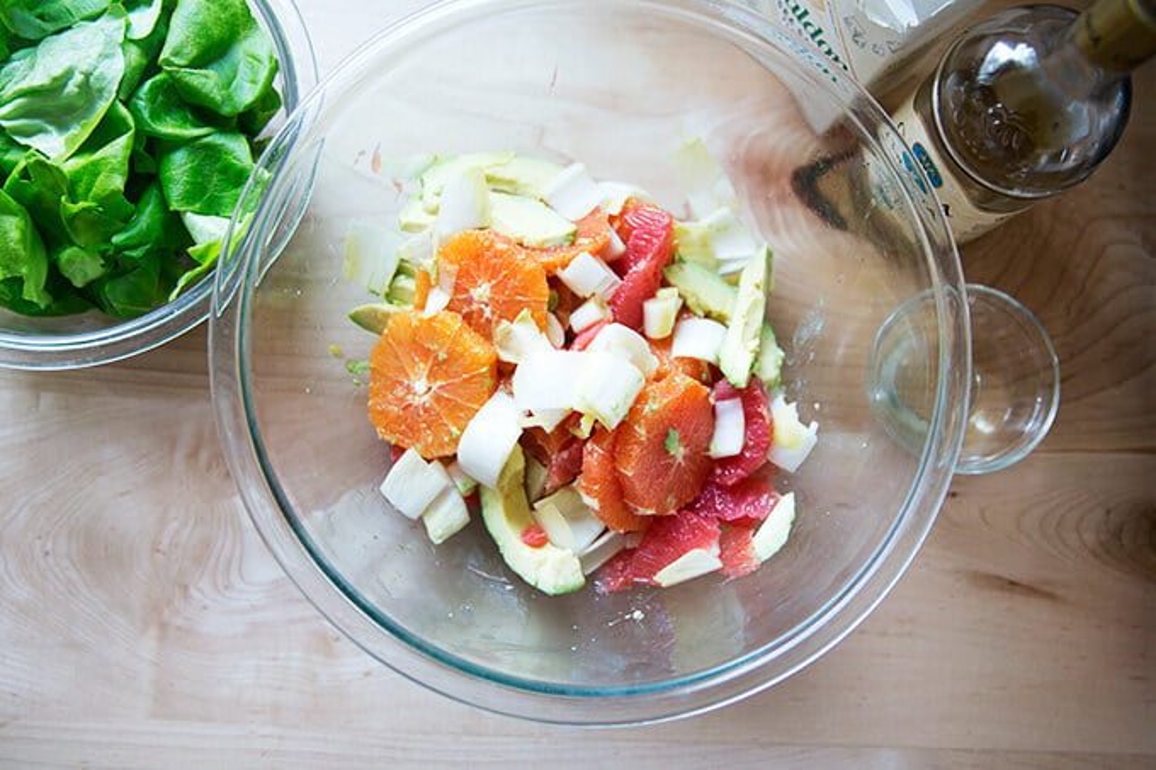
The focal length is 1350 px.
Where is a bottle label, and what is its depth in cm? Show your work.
Position in the image: (942, 177)
Endpoints: (898, 107), (978, 235)
Size in the image = sqrt((978 - 898)^2 + (235 - 107)^2) = 151 px
Physical size ≈ 7.1 cm
Distance from the camera = focal length * physical size / size in the image = 1350 * 7.1 / 151 = 63.5 cm
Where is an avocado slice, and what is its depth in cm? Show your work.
Position in the image: (515, 522)
Endpoints: (498, 478), (560, 592)
Size in the image = sqrt((560 - 498)^2 + (592 - 478)^2) = 130 px
Physical size ≈ 6.0 cm
Distance from the camera = focal length * physical size / size in the image = 1350 * 6.0 / 130 = 62.3 cm
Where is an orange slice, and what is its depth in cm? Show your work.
Position in the image: (429, 381)
Endpoints: (408, 447), (447, 311)
Size in the image = sqrt((447 - 408)^2 + (447 - 311)^2) = 141 px
Physical size ≈ 6.5 cm
Distance from the camera = focal length * physical size / size in the image = 1350 * 6.5 / 141 = 62.2 cm
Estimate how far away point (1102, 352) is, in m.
0.710
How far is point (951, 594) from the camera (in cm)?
69.7
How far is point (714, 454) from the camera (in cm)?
63.0
